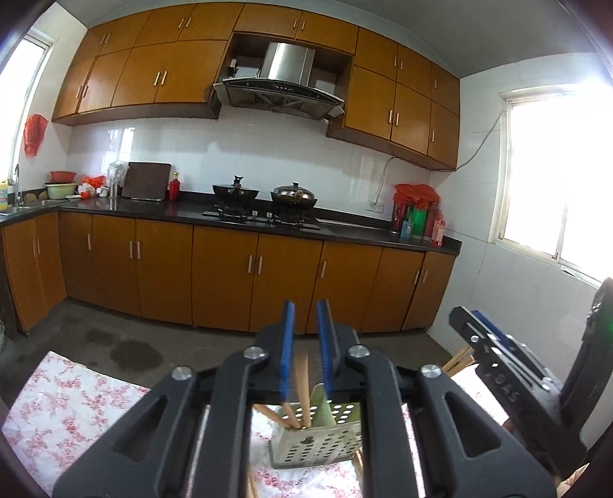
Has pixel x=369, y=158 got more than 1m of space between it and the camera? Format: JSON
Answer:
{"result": true}
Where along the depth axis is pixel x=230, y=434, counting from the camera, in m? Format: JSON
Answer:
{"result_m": 0.04}
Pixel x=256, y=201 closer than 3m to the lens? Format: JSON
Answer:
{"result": true}
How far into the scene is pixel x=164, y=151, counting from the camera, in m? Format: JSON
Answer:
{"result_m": 1.54}
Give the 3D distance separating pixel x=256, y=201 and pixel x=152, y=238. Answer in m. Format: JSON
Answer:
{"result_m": 0.80}
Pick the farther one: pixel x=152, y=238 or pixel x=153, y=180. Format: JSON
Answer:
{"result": "pixel x=153, y=180"}
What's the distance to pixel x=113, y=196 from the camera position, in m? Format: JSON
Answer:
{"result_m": 1.42}
